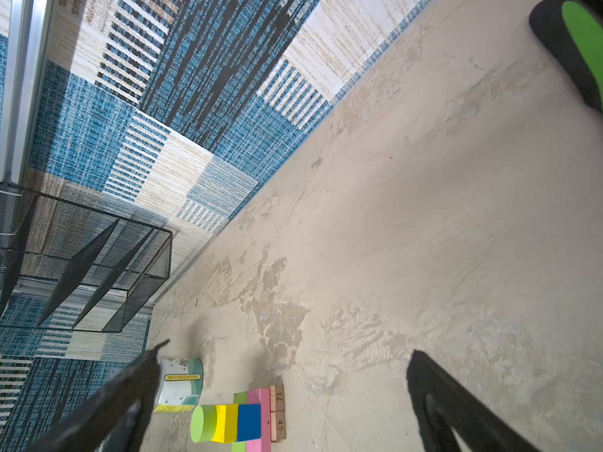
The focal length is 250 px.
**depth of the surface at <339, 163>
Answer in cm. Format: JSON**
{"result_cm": 37.2}

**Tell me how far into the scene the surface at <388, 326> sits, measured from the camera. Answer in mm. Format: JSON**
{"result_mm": 248}

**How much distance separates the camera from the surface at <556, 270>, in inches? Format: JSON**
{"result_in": 7.2}

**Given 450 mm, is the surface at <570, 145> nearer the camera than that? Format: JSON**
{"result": true}

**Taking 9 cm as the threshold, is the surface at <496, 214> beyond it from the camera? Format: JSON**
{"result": true}

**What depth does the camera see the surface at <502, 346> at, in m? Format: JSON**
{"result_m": 0.189}

